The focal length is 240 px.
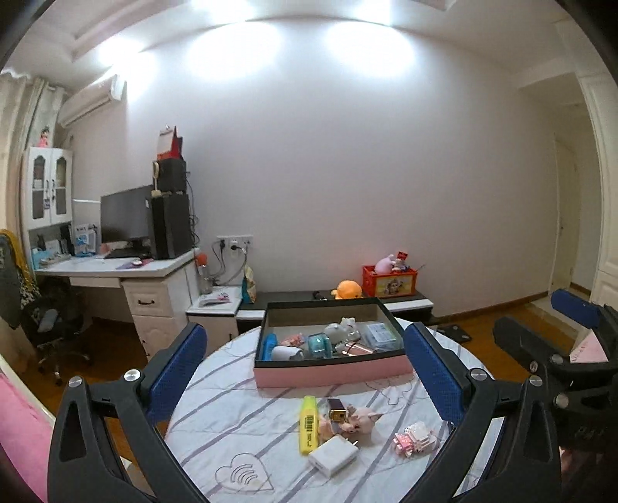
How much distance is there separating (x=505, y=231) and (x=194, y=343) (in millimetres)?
2449

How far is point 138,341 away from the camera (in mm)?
1493

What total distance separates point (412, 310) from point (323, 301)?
3.079 feet

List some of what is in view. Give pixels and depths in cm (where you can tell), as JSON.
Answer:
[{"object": "low cabinet", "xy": [409, 303], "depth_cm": 130.9}, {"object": "pink box", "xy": [331, 373], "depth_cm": 34.9}, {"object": "white desk", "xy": [113, 266], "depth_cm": 107.0}, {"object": "office chair", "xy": [54, 321]}, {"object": "white charger", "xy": [333, 455], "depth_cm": 20.1}, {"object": "pink pig toy", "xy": [359, 420], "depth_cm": 23.9}]

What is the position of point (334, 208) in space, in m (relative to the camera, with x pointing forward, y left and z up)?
(1.495, -0.200, 0.296)

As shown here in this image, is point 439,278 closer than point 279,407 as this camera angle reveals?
No

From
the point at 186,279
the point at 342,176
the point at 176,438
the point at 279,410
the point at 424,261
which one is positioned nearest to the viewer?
the point at 176,438

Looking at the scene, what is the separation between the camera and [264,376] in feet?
1.13

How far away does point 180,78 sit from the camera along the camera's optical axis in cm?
123.9

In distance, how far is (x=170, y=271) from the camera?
3.449 feet

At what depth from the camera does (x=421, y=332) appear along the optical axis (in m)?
0.09

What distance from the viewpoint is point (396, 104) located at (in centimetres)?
135.8

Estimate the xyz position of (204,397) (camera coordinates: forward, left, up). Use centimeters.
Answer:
(30.9, 15.8, -23.0)

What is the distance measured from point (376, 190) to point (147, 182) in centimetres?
161.1

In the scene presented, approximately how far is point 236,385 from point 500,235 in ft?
7.56

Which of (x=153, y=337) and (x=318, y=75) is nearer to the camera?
(x=153, y=337)

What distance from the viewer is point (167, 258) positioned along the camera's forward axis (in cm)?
118.1

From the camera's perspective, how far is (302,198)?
1472mm
